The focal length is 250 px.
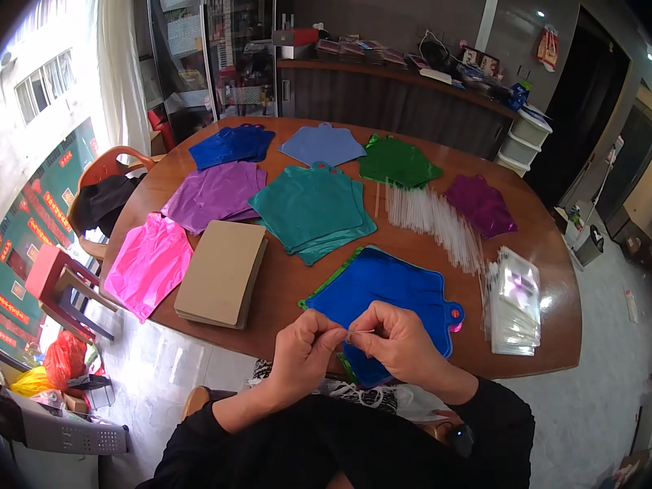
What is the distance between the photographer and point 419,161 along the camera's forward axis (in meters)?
0.666

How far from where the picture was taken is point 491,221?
21.16 inches

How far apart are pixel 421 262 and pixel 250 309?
32.4 centimetres

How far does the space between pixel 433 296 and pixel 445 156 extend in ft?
1.677

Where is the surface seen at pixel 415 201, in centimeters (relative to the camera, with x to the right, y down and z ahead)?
(20.5, -9.9, 54.3)

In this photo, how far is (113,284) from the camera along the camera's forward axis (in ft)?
1.251

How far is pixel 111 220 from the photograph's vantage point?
0.624 meters

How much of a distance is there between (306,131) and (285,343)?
66.2 centimetres

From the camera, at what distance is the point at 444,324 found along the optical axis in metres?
0.381

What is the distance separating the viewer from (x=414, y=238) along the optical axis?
1.610 ft

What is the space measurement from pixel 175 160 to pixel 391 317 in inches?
29.08

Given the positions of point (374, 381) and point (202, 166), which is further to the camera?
point (202, 166)

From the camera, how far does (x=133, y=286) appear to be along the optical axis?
381 mm

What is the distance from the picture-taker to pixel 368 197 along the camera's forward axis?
0.556 m

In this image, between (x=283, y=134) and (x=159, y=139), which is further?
(x=159, y=139)

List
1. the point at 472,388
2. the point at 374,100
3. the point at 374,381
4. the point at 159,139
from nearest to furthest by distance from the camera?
the point at 472,388 < the point at 374,381 < the point at 374,100 < the point at 159,139

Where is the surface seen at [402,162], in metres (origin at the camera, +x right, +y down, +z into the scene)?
(0.214, -0.233, 0.653)

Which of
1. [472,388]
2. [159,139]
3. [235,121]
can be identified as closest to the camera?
[472,388]

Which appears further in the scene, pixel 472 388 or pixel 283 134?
pixel 283 134

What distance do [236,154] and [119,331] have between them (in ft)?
4.287

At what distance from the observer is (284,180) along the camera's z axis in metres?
0.572

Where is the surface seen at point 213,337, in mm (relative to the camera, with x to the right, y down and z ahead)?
(-184, 150, 356)

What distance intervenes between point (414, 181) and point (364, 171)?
0.439 ft
